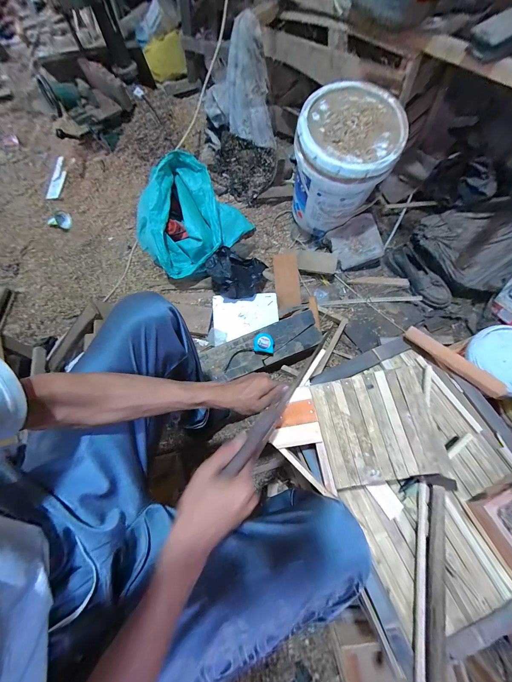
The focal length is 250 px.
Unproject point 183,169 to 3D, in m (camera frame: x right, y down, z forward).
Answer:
(-0.259, -0.611, 0.888)

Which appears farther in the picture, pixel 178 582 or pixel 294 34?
pixel 294 34

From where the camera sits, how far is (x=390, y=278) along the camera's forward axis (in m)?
0.93

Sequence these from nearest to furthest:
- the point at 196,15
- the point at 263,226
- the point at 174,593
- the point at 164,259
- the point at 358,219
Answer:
the point at 174,593
the point at 164,259
the point at 358,219
the point at 263,226
the point at 196,15

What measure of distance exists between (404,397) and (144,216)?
99.4 cm

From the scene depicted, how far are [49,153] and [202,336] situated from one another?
1229 millimetres

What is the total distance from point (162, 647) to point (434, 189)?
4.575ft

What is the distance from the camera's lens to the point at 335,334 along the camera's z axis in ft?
2.78

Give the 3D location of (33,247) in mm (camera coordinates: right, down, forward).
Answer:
(-896, -378, 1005)

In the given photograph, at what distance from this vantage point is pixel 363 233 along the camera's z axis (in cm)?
90.6

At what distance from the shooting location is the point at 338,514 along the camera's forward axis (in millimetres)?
323

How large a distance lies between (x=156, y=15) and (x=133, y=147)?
42.39 inches

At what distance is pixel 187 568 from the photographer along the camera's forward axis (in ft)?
0.82

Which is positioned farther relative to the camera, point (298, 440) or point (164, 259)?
point (164, 259)

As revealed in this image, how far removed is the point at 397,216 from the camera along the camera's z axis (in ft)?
3.37

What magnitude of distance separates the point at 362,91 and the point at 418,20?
6.17 inches

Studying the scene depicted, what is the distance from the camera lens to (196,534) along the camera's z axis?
10.11 inches

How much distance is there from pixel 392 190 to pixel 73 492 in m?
1.36

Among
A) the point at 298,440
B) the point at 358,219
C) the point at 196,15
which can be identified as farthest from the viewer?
the point at 196,15

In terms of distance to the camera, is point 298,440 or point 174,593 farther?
point 298,440

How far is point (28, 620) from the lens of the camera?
0.805 feet

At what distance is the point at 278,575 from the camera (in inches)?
10.80

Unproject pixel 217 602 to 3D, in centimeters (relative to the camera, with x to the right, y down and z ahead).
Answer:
(-4.2, 28.8, 27.4)
